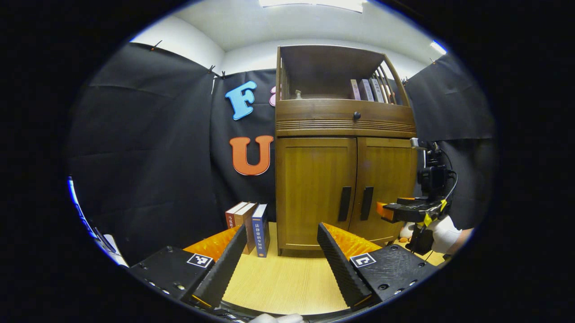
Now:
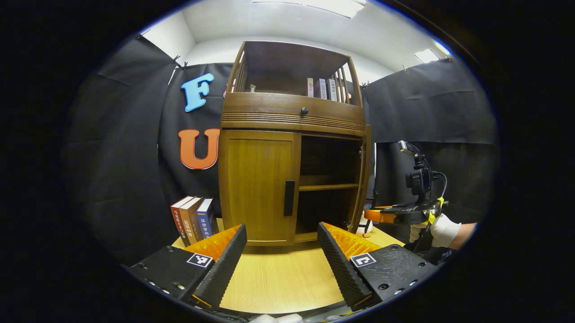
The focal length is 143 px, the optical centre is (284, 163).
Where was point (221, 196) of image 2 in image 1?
[277, 203]
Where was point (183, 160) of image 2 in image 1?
[236, 167]
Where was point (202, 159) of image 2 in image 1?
[255, 165]
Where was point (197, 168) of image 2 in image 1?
[250, 174]
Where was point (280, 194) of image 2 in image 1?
[335, 199]
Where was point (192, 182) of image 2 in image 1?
[246, 188]
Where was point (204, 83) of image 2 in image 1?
[247, 91]
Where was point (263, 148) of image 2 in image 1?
[320, 155]
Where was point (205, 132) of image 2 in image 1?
[257, 139]
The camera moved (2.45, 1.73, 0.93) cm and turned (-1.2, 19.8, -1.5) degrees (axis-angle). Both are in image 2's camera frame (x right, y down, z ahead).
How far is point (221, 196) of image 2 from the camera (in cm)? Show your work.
Same point in image 1: (277, 203)
Lens distortion: too large to triangulate
Depth ≈ 47.4 cm
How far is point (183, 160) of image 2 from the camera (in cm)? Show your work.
Same point in image 1: (236, 167)
Lens distortion: too large to triangulate
Depth ≈ 80.6 cm
